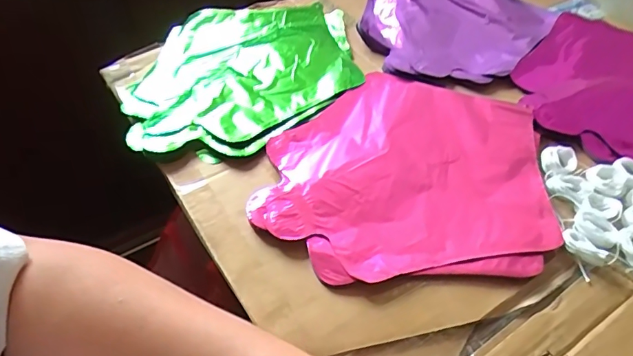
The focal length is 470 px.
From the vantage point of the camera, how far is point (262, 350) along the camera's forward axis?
0.235m

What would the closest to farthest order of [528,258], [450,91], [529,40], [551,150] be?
[528,258] → [551,150] → [450,91] → [529,40]

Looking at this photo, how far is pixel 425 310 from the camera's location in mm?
333

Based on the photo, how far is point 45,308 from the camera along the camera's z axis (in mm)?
242

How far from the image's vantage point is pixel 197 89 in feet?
1.649

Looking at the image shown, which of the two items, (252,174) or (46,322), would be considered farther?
(252,174)

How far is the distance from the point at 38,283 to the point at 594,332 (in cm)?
34.7

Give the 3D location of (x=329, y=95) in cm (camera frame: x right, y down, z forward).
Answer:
(1.3, -8.6, 48.9)

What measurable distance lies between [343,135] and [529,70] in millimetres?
228

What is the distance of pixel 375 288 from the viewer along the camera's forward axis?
0.344 meters

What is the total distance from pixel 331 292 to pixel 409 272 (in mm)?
59

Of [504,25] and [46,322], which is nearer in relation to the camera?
[46,322]

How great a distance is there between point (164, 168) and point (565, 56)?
0.455 m

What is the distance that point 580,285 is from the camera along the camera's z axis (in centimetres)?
34.2

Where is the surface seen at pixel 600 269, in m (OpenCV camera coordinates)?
(0.212, 0.068, 0.350)

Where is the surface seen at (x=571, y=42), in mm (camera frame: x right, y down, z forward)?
(306, -162, 562)

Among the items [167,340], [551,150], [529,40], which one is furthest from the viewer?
[529,40]

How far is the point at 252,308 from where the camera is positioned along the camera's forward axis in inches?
13.21

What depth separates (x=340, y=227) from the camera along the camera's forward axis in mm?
371

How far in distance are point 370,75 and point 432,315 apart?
27.4 centimetres

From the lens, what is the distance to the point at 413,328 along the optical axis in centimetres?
32.4

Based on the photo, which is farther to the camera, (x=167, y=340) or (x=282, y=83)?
(x=282, y=83)

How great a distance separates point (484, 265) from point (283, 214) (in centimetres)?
15.7
